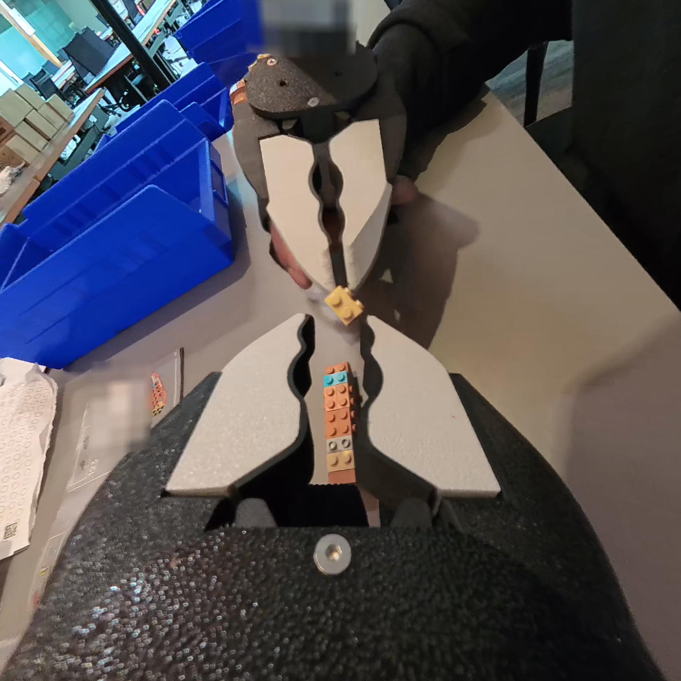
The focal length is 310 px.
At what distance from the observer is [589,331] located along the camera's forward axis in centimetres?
16.1

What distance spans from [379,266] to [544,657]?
22.6 cm

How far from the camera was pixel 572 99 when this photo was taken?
21.2 centimetres

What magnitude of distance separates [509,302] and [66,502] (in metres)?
0.373

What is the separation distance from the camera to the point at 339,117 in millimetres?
162

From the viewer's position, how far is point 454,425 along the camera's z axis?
0.251 ft

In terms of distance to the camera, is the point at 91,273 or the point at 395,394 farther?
the point at 91,273

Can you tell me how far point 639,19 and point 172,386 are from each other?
367 mm

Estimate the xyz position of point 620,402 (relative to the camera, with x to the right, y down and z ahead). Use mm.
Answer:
(129, 29, 142)

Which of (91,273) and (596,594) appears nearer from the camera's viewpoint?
(596,594)

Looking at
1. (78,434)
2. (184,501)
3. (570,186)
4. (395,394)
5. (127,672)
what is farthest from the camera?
(78,434)

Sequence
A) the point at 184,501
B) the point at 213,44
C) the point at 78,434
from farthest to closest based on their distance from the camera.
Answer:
the point at 213,44
the point at 78,434
the point at 184,501

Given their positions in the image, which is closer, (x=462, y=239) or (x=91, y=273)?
(x=462, y=239)

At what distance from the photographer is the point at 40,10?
459.1 cm

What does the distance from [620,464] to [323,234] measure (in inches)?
6.45

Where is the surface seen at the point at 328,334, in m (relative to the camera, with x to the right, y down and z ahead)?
(-0.009, -0.004, 0.230)

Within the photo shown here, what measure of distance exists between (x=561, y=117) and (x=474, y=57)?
0.149 metres

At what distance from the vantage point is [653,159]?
0.157m

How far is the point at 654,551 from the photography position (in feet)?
0.381

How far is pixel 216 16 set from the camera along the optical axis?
0.582 m

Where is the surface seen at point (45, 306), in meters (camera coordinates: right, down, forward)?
(-0.284, -0.033, 0.292)

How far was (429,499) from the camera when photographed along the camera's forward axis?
62 millimetres

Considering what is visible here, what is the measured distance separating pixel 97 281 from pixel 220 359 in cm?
14.7
